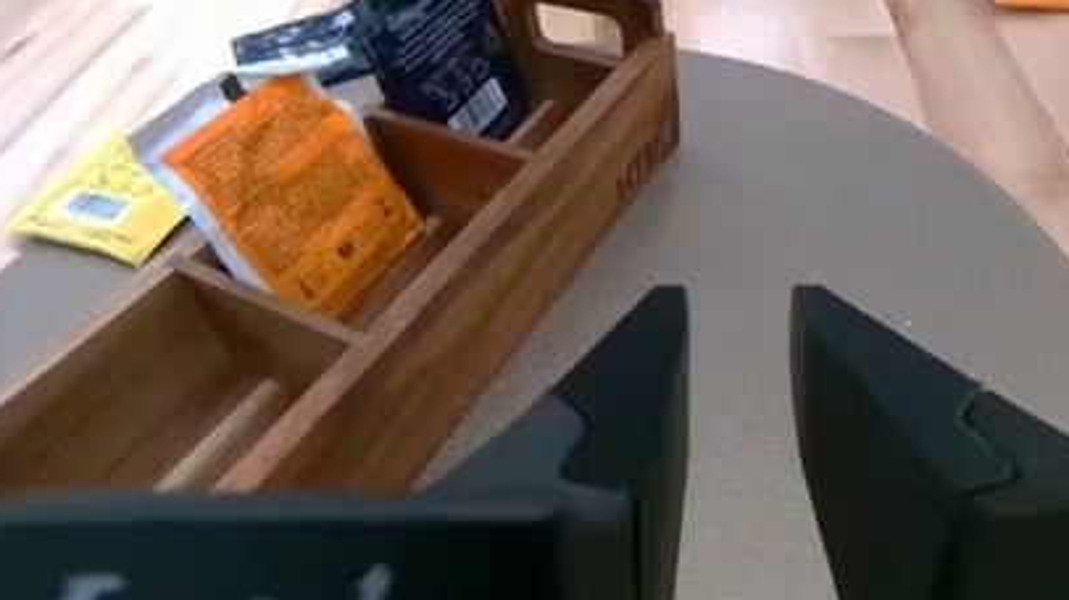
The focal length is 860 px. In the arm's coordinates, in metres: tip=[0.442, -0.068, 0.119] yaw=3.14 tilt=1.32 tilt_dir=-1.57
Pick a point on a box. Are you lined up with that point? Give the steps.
Box: pixel (488, 285)
Where the gripper would land, going straight down: below the image
Gap right in the image ≈ -0.062 m
Gap up in the image ≈ 0.101 m
Image right, in the arm's axes = (cos(yaw), sin(yaw)) = (cos(3.14), sin(3.14)) = (-1.000, 0.002)
Image up, in the arm's axes = (-sin(yaw), cos(yaw)) = (-0.002, -1.000)
Move = gap right * image right + gap up * image up = -0.062 * (-1.000, 0.002) + 0.101 * (-0.002, -1.000) = (0.062, -0.101) m
Goal = tip + move = (0.442, -0.068) + (0.062, -0.101) = (0.504, -0.169) m
Distance to move = sqrt(0.062^2 + (-0.101)^2) = 0.119 m
Lined up (within 0.02 m)? 0.119 >= 0.02, so no
